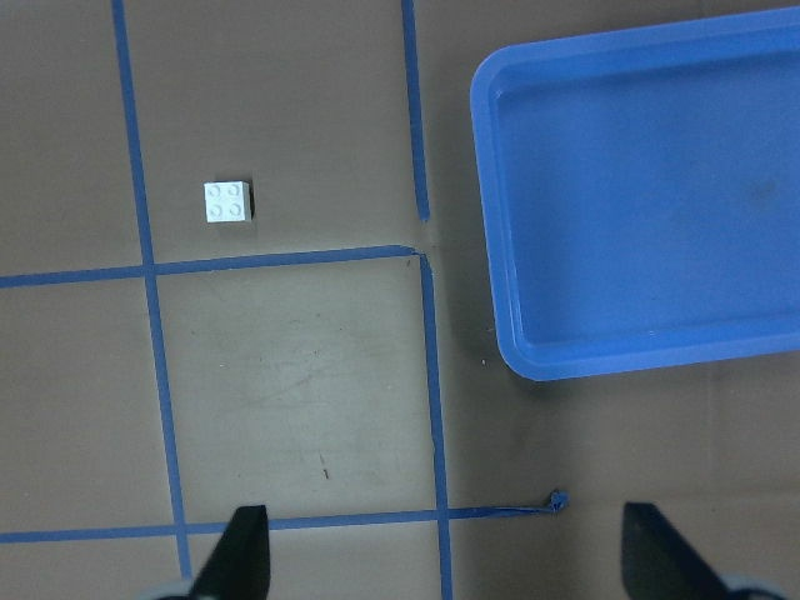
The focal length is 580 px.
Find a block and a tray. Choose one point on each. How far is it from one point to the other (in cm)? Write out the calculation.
Block: at (226, 199), depth ≈ 48.6 cm
Tray: at (638, 150), depth ≈ 48.1 cm
Gap across the image ≈ 34.5 cm
Depth gap = 48.6 - 48.1 = 0.5 cm
Distance = √(gap across the image² + depth gap²) = √(34.5² + 0.5²) = 34.5 cm
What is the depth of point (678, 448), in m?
0.510
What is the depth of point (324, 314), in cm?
50.6
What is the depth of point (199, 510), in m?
0.530
